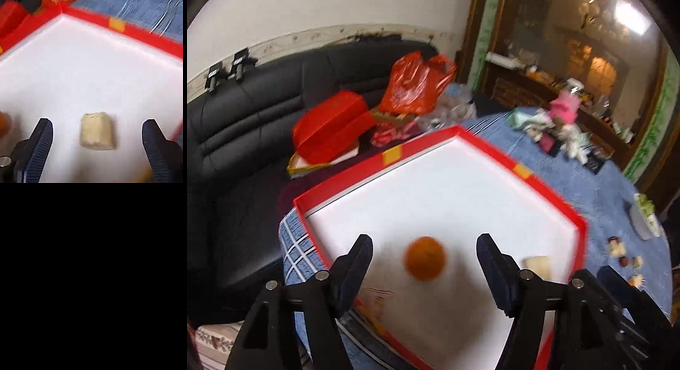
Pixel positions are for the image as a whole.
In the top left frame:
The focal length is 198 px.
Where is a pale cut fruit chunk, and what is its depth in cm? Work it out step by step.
Position in the image: (98, 135)
Opposite edges: (98, 112), (98, 150)
Size in pixels = 150 - 112 = 38 px
True size: about 3.3 cm
Distance from the camera = focal length * true size / size in pixels = 198 * 3.3 / 38 = 17.2 cm
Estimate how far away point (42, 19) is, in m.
0.315
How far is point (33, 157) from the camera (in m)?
0.078
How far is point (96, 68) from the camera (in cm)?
23.4
